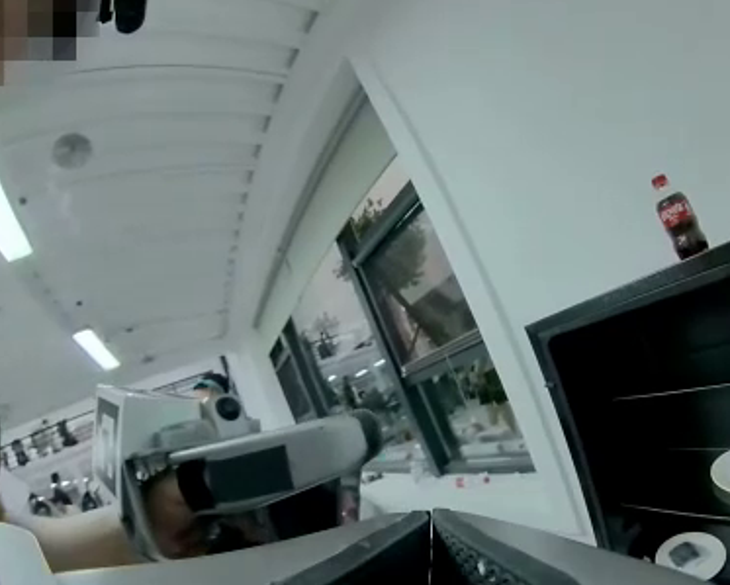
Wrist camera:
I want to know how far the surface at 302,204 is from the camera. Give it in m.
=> About 2.280 meters.
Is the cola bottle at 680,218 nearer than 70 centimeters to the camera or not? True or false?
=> True.
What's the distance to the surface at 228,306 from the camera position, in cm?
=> About 376.9 centimeters.
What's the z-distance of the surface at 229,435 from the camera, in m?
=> About 0.167 meters.
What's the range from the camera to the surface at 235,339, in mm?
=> About 4141 millimeters.
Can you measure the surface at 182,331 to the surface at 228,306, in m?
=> About 0.686 meters.
